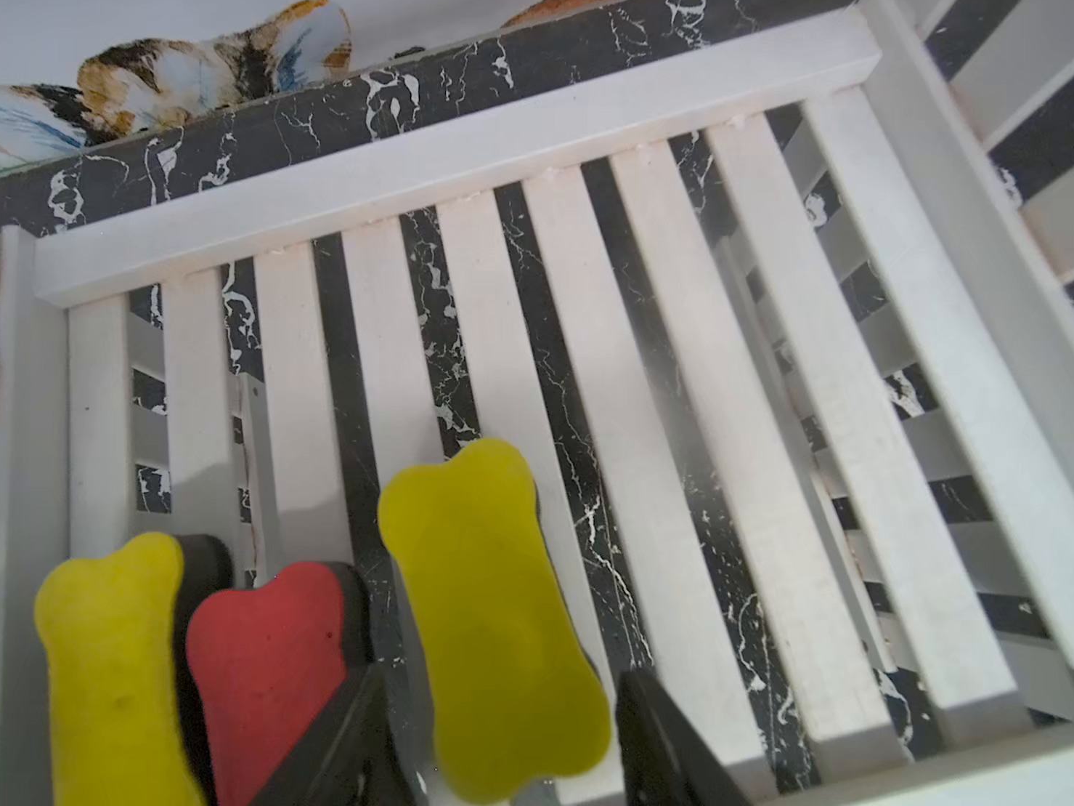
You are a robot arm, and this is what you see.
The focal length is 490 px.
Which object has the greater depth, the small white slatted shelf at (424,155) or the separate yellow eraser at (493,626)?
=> For the small white slatted shelf at (424,155) versus the separate yellow eraser at (493,626), the deeper object is the small white slatted shelf.
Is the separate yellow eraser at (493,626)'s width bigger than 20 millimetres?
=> Yes
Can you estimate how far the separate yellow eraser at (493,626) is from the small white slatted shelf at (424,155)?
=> The distance separating the small white slatted shelf at (424,155) and the separate yellow eraser at (493,626) is roughly 5.1 inches.
